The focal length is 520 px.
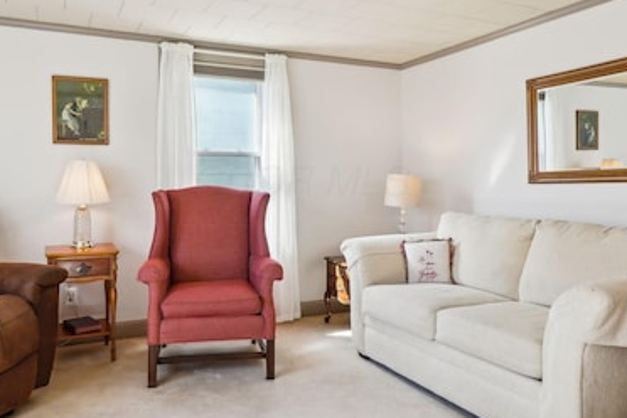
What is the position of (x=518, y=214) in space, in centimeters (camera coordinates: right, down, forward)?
(149, 4, 385)

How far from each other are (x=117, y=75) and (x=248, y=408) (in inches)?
104

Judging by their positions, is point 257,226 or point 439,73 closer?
point 257,226

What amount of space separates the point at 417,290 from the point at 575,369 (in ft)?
4.06

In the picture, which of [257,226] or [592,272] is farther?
[257,226]

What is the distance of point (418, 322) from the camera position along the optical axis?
2.94 metres

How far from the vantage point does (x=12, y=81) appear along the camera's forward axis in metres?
3.60

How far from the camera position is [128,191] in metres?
3.99

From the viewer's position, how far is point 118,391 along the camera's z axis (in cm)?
299

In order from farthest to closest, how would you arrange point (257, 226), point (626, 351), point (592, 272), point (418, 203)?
point (418, 203) > point (257, 226) > point (592, 272) > point (626, 351)

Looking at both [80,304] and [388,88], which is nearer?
[80,304]

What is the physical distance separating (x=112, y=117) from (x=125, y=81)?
0.30 meters

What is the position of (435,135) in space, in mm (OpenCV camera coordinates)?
(1074, -654, 4602)

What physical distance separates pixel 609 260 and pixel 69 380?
3.11 meters

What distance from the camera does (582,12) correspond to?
10.9 ft

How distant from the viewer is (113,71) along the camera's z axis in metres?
3.91

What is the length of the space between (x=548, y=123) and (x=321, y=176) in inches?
75.8

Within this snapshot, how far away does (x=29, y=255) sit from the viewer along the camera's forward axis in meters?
3.70

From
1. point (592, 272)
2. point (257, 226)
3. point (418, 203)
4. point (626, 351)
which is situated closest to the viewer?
point (626, 351)

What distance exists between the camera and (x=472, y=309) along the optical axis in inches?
111

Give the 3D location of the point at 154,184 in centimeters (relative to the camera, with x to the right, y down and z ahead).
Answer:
(-125, -20, 406)

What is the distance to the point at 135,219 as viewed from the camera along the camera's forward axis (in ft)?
13.2

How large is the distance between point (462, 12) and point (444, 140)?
1281 mm
